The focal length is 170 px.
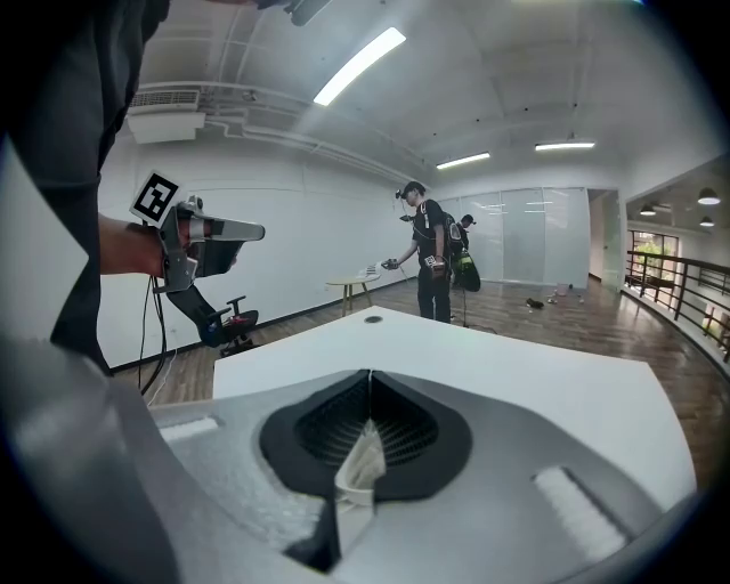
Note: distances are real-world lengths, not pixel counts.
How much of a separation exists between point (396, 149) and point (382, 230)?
1.846 metres

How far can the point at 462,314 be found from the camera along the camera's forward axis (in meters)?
2.233

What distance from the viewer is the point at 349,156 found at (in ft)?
7.966

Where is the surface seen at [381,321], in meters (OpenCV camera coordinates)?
(0.033, 0.090, 0.546)

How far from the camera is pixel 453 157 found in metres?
3.498

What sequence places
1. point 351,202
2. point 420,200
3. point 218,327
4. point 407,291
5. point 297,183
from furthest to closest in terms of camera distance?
point 407,291, point 351,202, point 297,183, point 420,200, point 218,327

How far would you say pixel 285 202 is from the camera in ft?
7.397

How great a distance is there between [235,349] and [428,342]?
6.069ft

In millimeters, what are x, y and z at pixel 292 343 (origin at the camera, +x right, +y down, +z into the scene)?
(-208, 135, 428)

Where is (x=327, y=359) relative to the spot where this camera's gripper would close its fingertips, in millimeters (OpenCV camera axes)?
(-89, 96, 259)

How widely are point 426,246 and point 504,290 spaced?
2.709m

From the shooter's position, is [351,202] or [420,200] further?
[351,202]

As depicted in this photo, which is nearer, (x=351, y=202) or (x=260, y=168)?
(x=260, y=168)

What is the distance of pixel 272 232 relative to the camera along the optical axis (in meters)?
2.190

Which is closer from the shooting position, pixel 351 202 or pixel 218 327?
pixel 218 327

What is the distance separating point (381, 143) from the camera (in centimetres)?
295.3

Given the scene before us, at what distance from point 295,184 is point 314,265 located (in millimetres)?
1317

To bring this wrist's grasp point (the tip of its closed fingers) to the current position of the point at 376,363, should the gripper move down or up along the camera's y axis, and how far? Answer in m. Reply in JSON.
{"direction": "down", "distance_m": 0.092}

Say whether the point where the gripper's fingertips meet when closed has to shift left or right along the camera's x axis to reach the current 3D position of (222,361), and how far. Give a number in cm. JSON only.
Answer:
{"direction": "left", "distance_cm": 35.9}

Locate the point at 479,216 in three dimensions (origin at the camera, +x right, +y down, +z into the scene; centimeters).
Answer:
(262.7, -186.0, 362.8)

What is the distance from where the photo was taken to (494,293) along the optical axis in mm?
2889

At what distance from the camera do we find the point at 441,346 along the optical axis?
37.2cm

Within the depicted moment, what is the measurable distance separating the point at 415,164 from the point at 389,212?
1.617 metres

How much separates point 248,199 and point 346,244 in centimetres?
174.3

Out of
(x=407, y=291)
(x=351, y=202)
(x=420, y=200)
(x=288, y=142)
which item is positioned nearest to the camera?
(x=420, y=200)

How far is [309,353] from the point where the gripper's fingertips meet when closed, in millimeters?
330

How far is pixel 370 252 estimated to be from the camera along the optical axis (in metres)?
3.508
